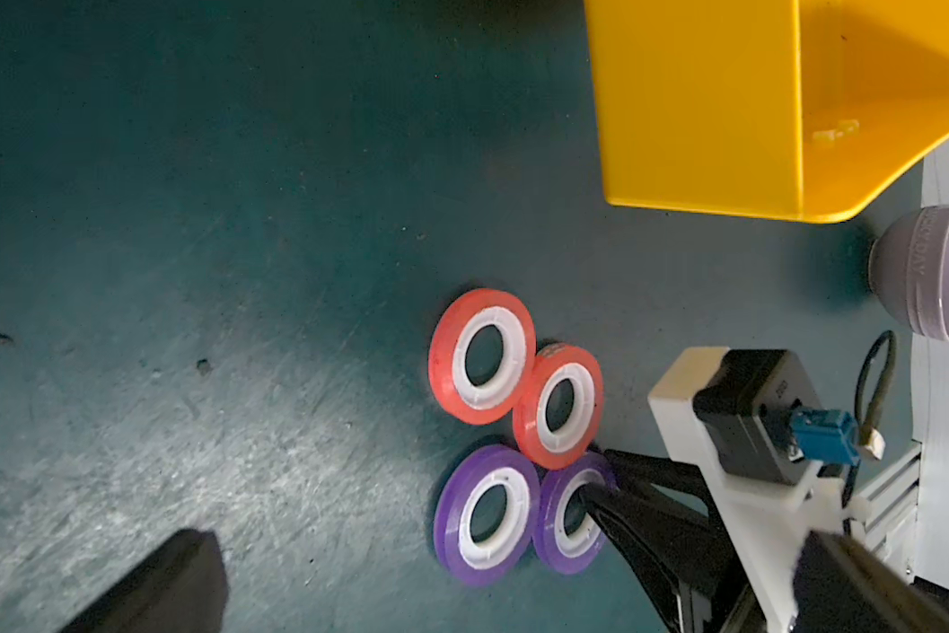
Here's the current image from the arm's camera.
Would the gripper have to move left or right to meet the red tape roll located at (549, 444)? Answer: Easy: right.
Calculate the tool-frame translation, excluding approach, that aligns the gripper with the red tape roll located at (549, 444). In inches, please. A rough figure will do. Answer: The gripper should go 1 inch to the right and 5 inches down.
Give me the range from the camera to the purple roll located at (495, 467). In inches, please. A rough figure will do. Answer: It's about 10 inches away.
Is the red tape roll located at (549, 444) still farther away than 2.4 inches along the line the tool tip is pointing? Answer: yes
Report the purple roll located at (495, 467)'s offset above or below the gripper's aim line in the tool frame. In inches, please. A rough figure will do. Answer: The up/down move of the end effector in its own frame that lines it up with the purple roll located at (495, 467) is 4 inches down.
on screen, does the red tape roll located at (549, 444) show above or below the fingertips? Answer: The red tape roll located at (549, 444) appears above the fingertips in the image.
